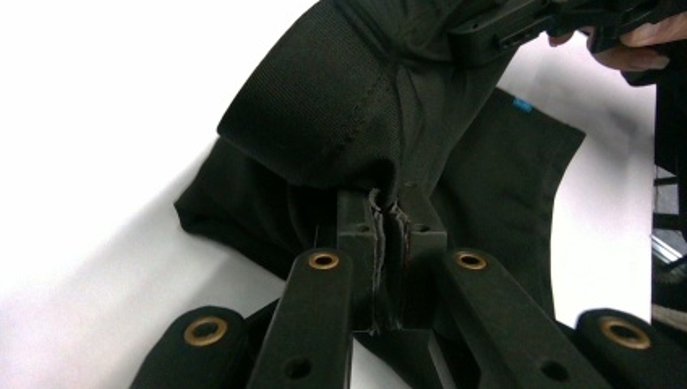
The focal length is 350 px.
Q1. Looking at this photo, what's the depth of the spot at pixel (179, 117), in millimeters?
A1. 168 millimeters

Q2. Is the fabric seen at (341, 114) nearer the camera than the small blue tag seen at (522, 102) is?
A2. yes

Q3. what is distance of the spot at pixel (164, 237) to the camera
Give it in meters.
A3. 0.140 meters

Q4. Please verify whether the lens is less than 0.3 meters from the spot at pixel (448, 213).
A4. yes

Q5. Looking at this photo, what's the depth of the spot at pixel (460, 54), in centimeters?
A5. 16.7 centimeters

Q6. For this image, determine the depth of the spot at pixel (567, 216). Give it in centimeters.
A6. 21.5 centimeters

